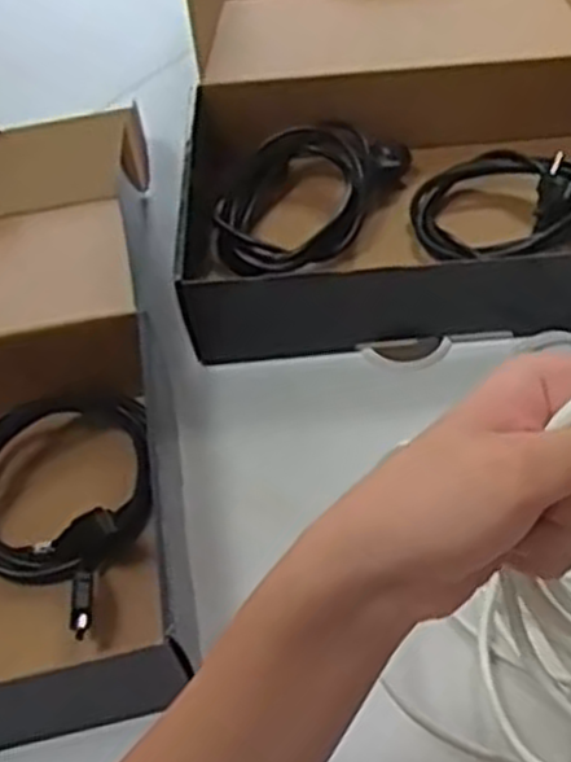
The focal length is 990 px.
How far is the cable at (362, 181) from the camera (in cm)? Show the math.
Opposite edges: (359, 130), (237, 276)
Physical size ≈ 14.9 cm
Apparent size = √((359 - 237)² + (276 - 130)²) = 190 px
Depth = focal length · physical size / apparent size = 990 · 14.9 / 190 = 77.6 cm
